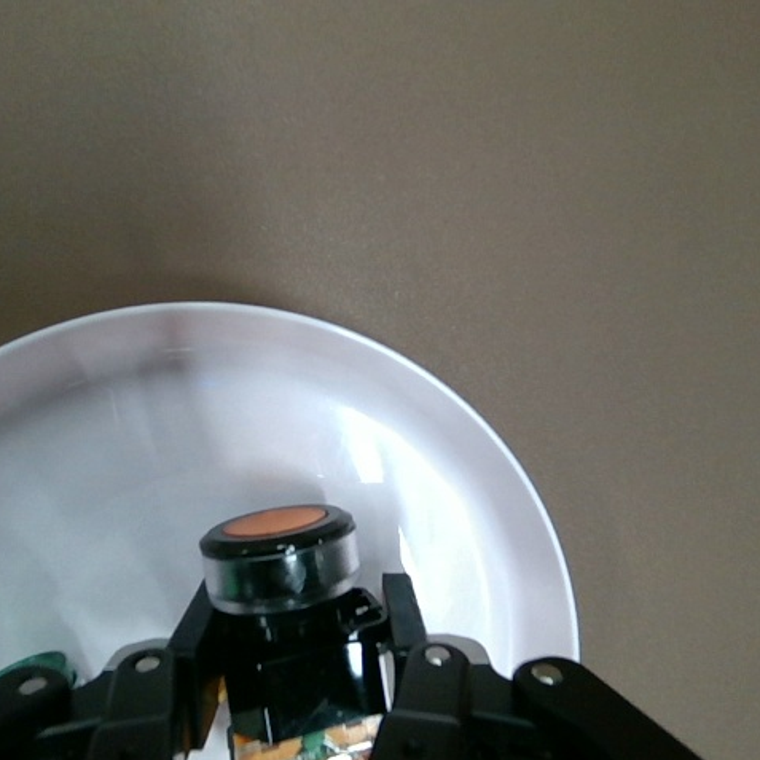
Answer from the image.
**Question:** For my lab report, what is the width of the switch at pixel (281,558)?
**Answer:** 35 mm

**Question:** If I'm looking through this camera, how far away is the switch at pixel (281,558)?
**Answer:** 123 mm

